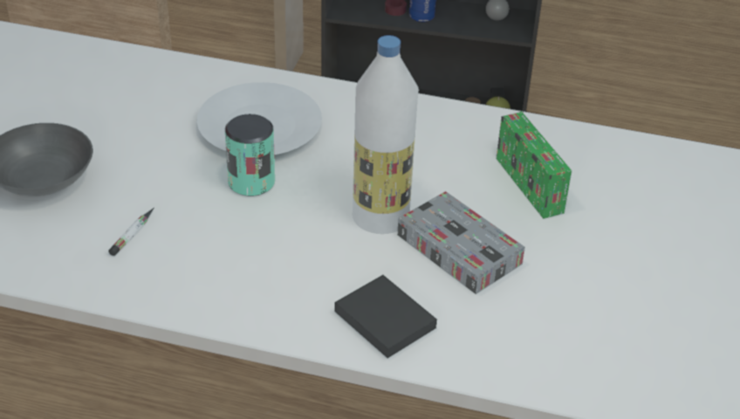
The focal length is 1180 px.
the surface at column 729, row 12 vs the marker located at column 129, row 233, which is further away
Format: JSON
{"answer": "surface at column 729, row 12"}

Quick sanity check: the box located at column 385, row 315 more than 0.8 m out from the camera? Format: JSON
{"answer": true}

Depth reading at the surface at column 208, row 11, in metres? Format: JSON
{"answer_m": 3.49}

Guess how far the bowl located at column 43, row 158 is from the lens. Use metres. Format: JSON
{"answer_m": 1.88}

